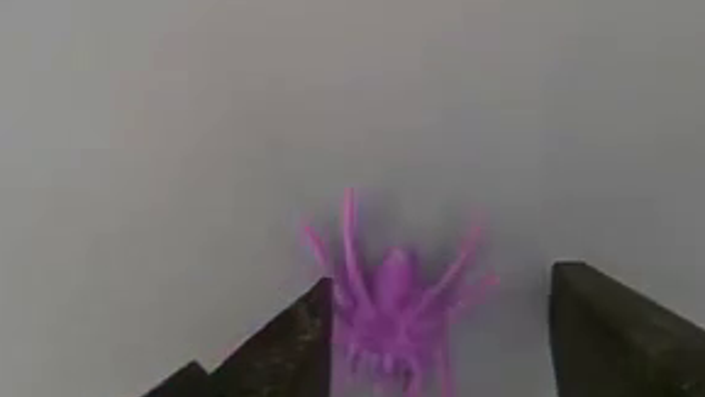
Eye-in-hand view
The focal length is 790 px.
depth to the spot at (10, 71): 12 centimetres
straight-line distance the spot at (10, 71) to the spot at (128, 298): 4 centimetres
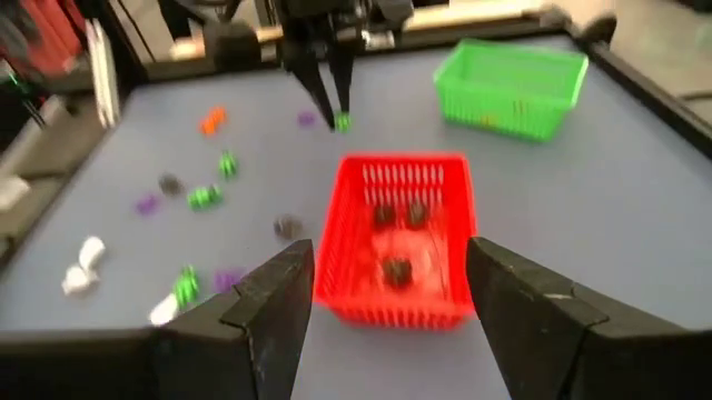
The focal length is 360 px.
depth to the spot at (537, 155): 40 centimetres
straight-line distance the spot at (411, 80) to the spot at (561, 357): 52 centimetres
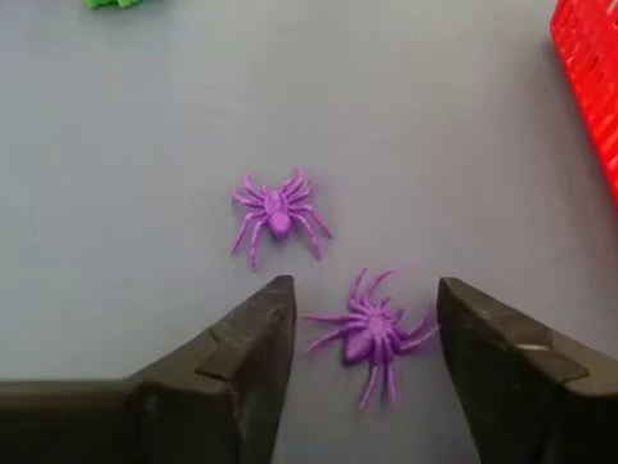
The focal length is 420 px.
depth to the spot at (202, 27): 16 centimetres
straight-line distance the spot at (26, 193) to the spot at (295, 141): 8 centimetres
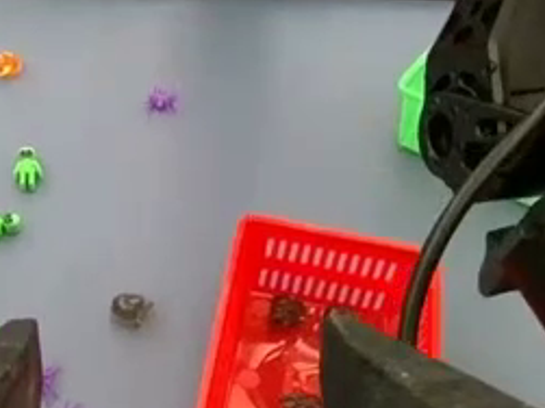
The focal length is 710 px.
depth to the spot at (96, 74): 57 centimetres
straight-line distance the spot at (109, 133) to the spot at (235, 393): 23 centimetres
